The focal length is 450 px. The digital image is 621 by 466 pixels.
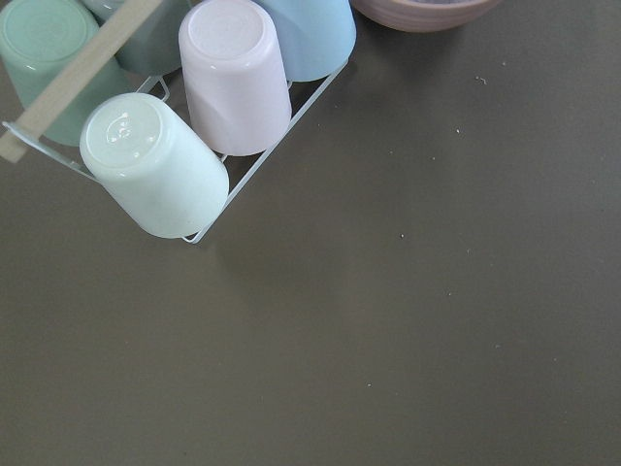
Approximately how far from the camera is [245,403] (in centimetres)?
39.1

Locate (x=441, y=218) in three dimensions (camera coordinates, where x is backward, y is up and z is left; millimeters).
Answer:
(-408, 15, -117)

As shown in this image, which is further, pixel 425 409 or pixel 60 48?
pixel 425 409

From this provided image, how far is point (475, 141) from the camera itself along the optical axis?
415mm

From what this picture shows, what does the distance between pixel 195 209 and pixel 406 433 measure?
26.0cm

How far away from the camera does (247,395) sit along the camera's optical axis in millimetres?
391

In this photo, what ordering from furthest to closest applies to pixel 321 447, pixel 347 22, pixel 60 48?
pixel 321 447 → pixel 347 22 → pixel 60 48

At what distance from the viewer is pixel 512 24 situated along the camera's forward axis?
42.8 cm

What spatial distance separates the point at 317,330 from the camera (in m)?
0.40

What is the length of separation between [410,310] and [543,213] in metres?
0.15

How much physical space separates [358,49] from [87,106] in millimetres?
248

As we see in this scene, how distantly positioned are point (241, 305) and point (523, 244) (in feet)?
0.85

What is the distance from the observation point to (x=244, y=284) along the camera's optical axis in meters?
0.40

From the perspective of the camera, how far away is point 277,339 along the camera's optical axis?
0.40 meters

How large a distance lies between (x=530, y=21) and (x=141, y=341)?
466mm

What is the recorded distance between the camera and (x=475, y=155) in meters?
0.41

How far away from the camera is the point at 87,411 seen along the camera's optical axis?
0.39 metres

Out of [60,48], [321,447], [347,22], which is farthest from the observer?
[321,447]

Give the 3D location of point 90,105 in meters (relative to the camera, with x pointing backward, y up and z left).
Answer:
(-0.300, 0.087, 0.147)

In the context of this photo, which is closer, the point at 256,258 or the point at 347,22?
the point at 347,22

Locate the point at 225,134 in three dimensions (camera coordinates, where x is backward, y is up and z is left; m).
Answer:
(-0.304, 0.068, 0.057)

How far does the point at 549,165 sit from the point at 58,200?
450 millimetres
